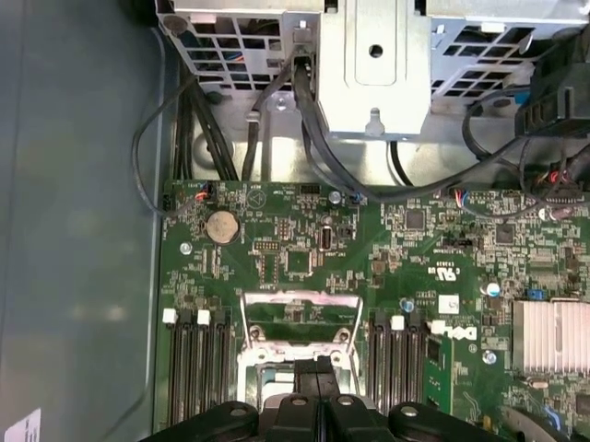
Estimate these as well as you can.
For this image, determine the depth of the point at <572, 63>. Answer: 16.2 cm.
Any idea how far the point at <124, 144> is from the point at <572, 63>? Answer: 21.6 cm.
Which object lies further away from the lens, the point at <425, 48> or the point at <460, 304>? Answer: The point at <460, 304>.
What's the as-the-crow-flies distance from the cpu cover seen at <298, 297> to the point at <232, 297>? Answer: 4.2 cm.
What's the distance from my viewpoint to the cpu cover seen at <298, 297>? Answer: 23.2 cm.
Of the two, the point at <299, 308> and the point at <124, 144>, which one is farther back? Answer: The point at <299, 308>.
